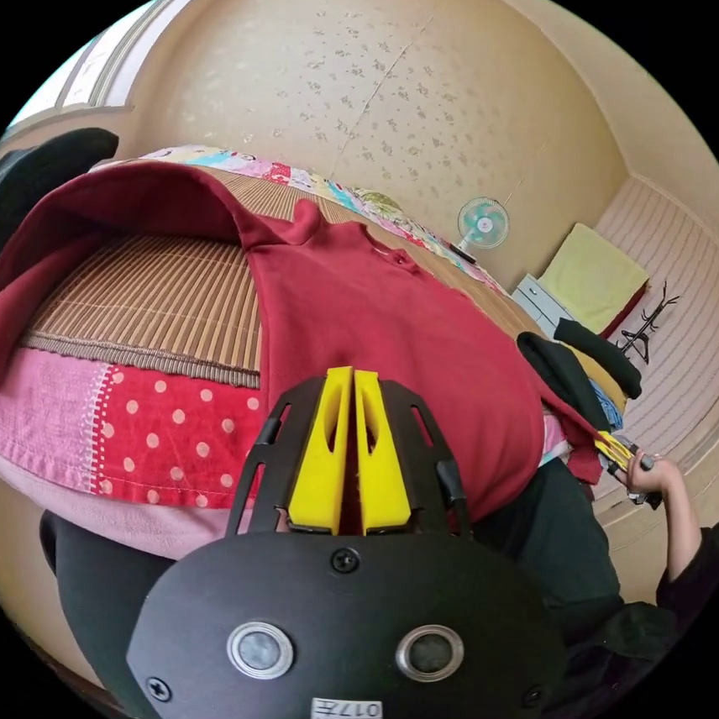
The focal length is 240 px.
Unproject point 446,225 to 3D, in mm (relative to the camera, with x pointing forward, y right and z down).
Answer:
(1786, 740, -1152)

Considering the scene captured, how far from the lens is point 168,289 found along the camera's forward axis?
17.3 centimetres

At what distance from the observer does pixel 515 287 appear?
240.5 centimetres

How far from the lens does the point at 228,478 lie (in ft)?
0.401

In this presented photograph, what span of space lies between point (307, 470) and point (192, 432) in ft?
0.320

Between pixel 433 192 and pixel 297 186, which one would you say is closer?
pixel 297 186

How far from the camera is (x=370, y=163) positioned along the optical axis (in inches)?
53.44

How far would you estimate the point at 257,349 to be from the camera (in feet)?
0.586

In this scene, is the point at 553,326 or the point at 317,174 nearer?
the point at 317,174

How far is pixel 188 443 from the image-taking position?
115mm

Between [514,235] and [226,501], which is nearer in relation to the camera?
[226,501]

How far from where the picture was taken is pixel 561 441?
1.327ft

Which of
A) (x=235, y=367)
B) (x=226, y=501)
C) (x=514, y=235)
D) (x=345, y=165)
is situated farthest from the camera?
(x=514, y=235)

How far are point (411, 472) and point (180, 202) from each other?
13.39 inches

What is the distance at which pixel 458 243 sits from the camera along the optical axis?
6.233 feet

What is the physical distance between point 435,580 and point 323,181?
1.737 metres

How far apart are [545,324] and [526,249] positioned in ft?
2.712

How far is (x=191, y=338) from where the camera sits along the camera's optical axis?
152 mm

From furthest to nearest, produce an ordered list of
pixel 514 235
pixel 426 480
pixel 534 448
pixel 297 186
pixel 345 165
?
1. pixel 514 235
2. pixel 345 165
3. pixel 297 186
4. pixel 534 448
5. pixel 426 480

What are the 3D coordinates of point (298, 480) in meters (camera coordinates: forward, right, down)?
(0.068, -0.019, 0.038)

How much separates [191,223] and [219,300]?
15.0 centimetres

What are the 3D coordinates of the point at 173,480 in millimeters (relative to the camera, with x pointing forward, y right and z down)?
(104, -112, 70)

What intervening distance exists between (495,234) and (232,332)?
198.2cm
